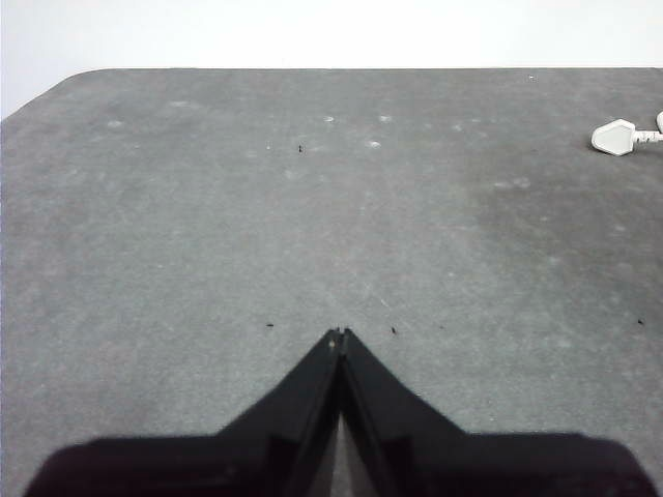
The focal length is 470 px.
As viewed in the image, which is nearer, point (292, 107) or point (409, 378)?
point (409, 378)

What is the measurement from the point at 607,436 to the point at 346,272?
0.550 ft

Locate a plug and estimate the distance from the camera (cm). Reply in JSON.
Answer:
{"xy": [620, 136], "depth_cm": 45.5}

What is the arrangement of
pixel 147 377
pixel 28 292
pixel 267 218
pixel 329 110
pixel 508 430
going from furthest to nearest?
pixel 329 110, pixel 267 218, pixel 28 292, pixel 147 377, pixel 508 430

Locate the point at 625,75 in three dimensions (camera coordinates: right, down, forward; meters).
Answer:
(0.403, -0.246, 0.666)

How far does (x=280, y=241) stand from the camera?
0.340m

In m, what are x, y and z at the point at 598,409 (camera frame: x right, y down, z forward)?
(0.126, 0.079, 0.231)

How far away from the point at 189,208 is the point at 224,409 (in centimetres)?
19.3

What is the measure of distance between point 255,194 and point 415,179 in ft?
0.462

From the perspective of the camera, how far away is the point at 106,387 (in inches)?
9.41

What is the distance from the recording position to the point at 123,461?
54 millimetres

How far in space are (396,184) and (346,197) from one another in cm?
4.9

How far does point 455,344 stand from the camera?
0.865 ft

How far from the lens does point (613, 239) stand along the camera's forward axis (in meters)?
0.345

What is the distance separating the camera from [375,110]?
1.811ft

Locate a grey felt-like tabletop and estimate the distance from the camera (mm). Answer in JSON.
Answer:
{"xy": [207, 228], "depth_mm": 353}

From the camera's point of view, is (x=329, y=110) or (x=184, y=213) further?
(x=329, y=110)

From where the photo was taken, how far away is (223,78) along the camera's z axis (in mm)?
643

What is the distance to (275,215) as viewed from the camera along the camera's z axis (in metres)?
0.367
